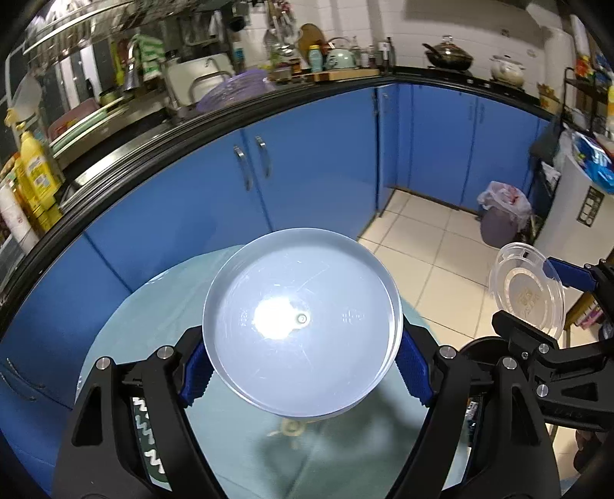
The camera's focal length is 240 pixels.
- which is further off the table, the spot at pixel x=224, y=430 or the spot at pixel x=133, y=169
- the spot at pixel x=133, y=169
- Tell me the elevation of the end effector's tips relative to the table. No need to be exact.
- roughly 13 cm
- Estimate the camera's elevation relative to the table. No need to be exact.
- roughly 24 cm
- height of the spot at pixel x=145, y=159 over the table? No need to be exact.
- roughly 18 cm
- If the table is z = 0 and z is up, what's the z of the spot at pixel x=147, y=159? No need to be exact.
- roughly 18 cm
